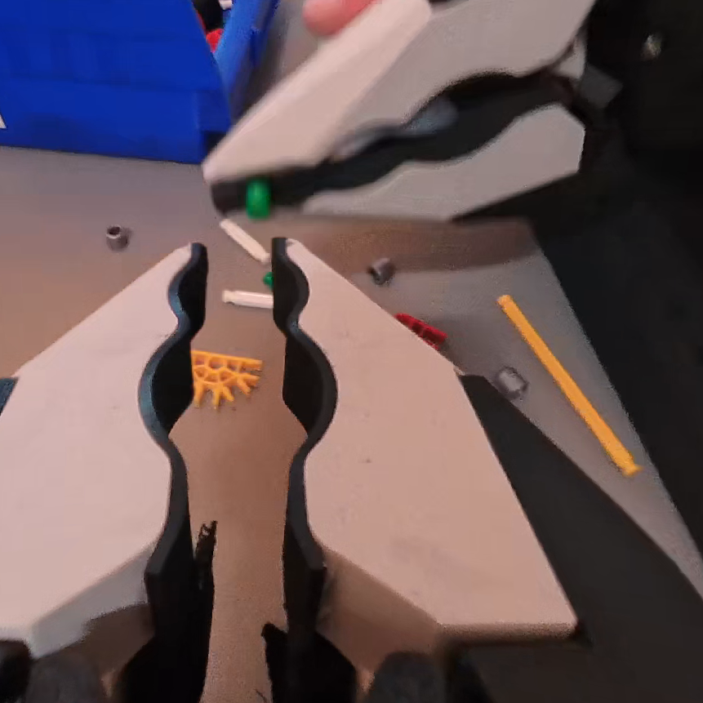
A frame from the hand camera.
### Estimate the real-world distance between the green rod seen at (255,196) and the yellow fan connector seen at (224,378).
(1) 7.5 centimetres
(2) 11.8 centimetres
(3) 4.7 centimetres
2

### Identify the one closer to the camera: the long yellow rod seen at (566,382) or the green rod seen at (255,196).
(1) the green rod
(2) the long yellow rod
1

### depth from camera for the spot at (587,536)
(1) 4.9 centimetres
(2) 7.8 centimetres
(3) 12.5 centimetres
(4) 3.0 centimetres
2

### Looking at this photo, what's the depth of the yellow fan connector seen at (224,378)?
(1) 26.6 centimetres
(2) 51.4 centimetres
1

